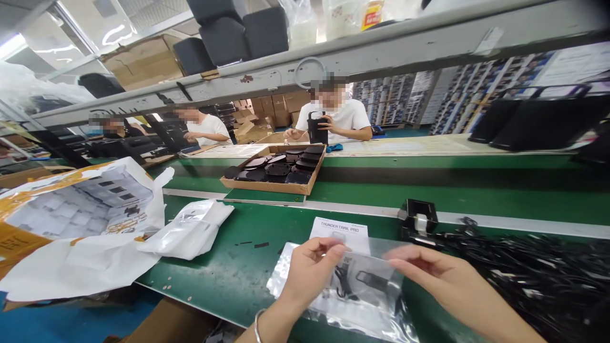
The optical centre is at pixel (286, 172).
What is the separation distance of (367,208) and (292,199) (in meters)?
0.217

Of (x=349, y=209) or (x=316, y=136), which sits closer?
(x=349, y=209)

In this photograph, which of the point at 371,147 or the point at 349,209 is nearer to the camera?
the point at 349,209

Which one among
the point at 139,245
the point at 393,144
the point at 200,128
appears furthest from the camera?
the point at 200,128

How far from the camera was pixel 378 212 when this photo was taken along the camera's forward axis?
405 mm

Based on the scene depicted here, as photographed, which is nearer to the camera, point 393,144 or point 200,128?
point 393,144

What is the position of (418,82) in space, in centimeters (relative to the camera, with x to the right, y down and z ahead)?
(252.3, -228.1, 286.3)

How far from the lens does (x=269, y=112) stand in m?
4.868

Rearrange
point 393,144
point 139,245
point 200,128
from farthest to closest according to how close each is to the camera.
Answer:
point 200,128 → point 393,144 → point 139,245

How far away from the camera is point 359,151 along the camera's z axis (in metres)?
0.794

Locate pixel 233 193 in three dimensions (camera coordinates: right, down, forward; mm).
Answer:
(-207, 111, 568)

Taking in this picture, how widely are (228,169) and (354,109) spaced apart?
2.950 feet

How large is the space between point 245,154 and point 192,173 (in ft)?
1.940

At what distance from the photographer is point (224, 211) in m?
0.451

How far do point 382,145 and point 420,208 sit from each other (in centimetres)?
64.7

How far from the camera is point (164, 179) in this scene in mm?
523

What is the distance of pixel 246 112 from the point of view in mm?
4480

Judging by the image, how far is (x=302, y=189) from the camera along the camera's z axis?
1.510ft

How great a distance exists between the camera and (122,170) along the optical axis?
51.4 centimetres

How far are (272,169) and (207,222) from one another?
0.312 meters

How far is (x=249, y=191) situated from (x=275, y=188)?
123 mm

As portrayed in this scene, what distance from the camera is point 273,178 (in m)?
0.547

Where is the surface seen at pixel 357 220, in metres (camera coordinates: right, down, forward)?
(0.179, 0.168, 0.385)
